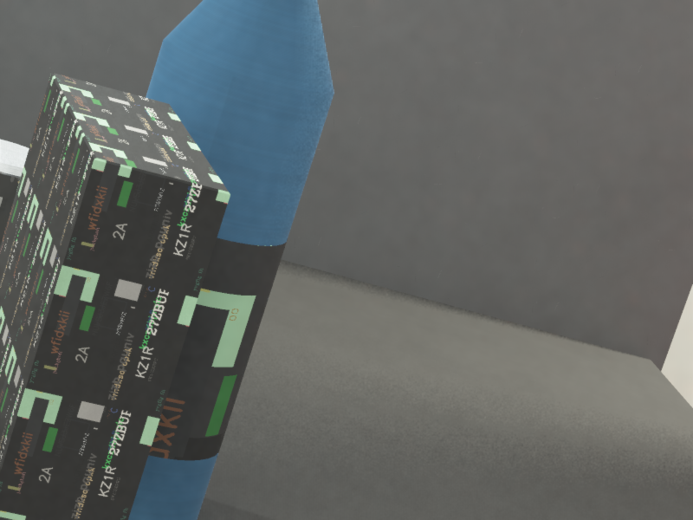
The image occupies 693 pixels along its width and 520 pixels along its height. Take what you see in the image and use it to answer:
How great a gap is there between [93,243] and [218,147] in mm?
178

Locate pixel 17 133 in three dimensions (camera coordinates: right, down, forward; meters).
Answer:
(-0.246, -0.095, 1.787)

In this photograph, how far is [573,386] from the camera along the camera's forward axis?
174.9 cm

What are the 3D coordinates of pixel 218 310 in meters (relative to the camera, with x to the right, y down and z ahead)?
(-0.062, 0.025, 1.161)

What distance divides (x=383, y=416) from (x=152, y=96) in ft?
1.38

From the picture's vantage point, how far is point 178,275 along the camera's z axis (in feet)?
3.22

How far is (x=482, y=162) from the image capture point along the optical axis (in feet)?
6.06

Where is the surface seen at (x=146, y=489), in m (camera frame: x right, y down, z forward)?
(-0.099, 0.113, 1.178)

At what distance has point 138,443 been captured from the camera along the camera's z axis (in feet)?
3.28

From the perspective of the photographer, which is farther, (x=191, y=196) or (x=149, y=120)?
(x=149, y=120)

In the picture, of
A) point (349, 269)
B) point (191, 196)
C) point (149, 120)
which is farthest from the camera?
point (349, 269)

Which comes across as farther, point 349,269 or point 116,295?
point 349,269

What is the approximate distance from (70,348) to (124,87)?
0.83 m

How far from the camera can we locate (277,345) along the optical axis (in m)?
1.60

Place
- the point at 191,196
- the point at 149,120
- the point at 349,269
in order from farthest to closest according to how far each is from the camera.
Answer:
the point at 349,269, the point at 149,120, the point at 191,196

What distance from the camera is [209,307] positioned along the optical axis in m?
1.16

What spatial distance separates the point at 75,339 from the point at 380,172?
2.869 feet

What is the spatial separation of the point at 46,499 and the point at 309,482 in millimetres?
366

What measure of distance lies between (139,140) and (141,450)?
0.13 meters

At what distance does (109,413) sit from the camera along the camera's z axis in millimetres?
993

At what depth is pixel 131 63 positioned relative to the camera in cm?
178.5

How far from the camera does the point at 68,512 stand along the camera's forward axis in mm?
1002
